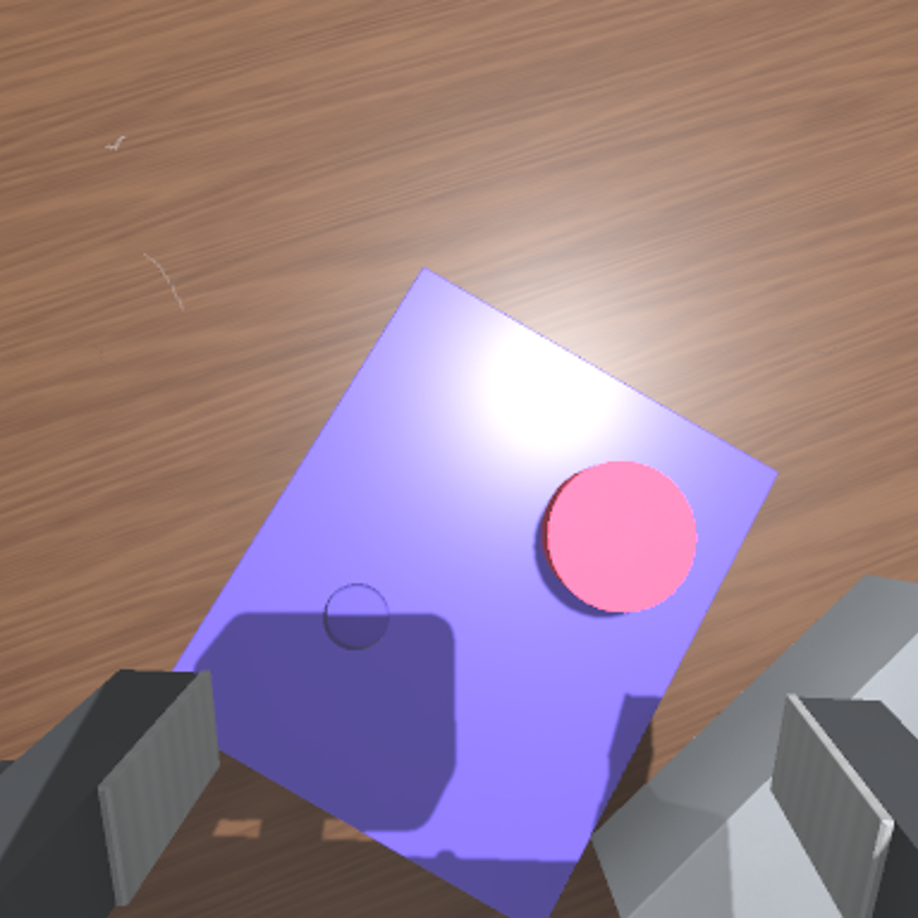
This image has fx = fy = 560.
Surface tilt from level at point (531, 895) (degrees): 0
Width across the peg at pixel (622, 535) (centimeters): 3.9
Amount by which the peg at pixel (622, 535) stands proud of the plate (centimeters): 1.4
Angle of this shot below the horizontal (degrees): 85
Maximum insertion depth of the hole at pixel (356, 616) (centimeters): 0.4
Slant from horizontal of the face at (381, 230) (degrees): 0
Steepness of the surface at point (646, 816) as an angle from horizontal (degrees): 90
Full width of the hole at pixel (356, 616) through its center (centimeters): 1.8
